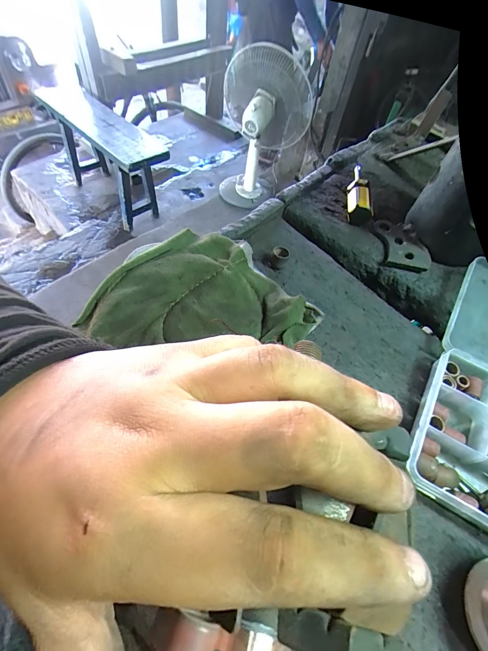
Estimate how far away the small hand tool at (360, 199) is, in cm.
30.9
